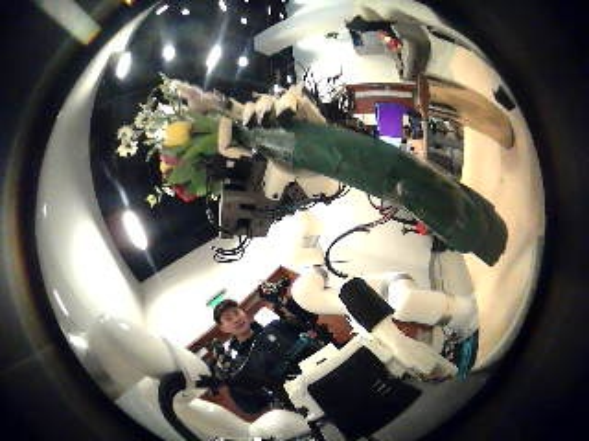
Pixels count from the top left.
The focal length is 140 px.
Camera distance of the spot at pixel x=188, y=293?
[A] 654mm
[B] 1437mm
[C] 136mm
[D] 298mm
[B] 1437mm
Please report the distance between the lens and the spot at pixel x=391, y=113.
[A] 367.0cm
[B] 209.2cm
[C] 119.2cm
[C] 119.2cm
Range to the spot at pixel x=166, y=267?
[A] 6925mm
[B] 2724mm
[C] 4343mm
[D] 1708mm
[D] 1708mm
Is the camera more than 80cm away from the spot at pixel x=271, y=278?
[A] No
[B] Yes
[B] Yes
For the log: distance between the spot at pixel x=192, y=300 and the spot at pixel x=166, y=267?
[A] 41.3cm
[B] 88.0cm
[B] 88.0cm
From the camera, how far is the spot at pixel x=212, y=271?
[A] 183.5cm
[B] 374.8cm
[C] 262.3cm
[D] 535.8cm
[A] 183.5cm
